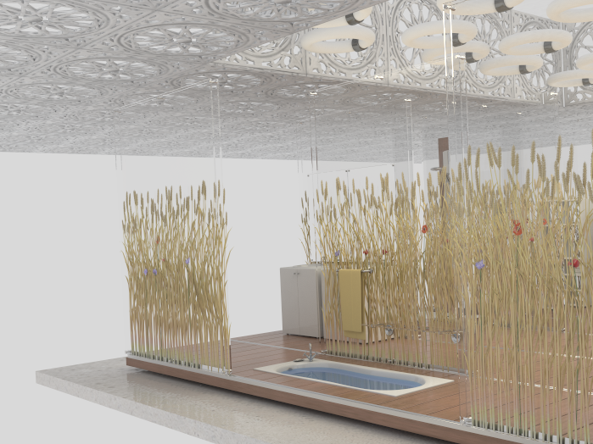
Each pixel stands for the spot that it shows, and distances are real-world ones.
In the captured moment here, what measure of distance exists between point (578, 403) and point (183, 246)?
3934mm

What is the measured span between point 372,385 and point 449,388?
0.67 metres

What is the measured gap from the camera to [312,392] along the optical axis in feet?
18.9

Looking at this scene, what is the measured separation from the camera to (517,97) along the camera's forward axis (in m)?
4.32

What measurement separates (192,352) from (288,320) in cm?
212

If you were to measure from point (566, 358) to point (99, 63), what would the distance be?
4.61 metres

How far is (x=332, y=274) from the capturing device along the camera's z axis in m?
7.29

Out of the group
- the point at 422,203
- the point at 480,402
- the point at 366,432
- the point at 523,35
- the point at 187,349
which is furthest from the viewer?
the point at 187,349

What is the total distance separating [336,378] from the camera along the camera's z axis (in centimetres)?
647

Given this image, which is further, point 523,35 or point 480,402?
point 480,402

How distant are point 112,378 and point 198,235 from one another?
1.88 m

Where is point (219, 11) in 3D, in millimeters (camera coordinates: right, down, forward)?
(-535, -1455, 5220)

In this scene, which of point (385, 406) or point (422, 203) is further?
point (422, 203)

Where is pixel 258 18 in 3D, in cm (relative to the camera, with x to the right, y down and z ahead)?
(-28, -147, 544)

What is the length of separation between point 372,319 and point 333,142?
5.61 feet

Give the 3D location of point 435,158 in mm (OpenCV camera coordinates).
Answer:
(1155, -531, 6326)

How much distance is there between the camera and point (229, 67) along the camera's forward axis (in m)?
7.03

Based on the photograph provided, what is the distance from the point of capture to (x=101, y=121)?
9.94m

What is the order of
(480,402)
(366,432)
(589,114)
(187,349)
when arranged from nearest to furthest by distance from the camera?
(589,114), (480,402), (366,432), (187,349)

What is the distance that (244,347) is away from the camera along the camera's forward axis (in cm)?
806

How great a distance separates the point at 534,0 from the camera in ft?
13.9

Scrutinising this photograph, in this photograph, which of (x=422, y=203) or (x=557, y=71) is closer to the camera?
(x=557, y=71)

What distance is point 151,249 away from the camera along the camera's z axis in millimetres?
7418
